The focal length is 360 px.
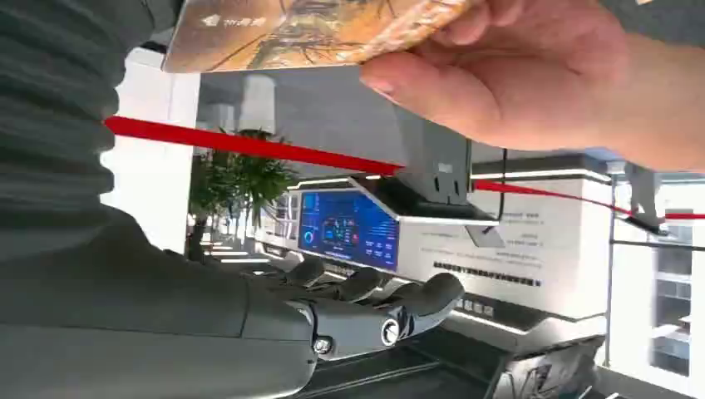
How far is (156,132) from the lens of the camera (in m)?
0.955
